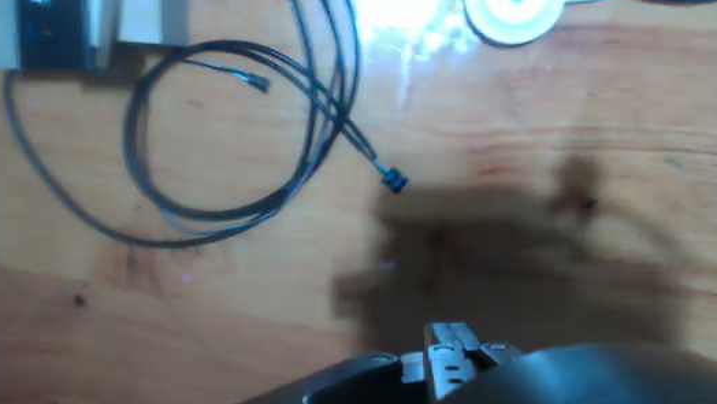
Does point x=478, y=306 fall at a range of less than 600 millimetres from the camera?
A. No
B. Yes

B

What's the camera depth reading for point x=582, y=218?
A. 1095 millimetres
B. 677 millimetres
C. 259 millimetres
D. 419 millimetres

D

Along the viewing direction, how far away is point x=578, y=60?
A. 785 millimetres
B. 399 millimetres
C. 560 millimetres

B

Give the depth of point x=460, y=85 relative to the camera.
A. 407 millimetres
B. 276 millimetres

A

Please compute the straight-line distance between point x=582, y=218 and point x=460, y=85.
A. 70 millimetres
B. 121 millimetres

B

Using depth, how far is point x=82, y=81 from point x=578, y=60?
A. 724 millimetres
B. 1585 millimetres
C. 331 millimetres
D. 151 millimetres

C

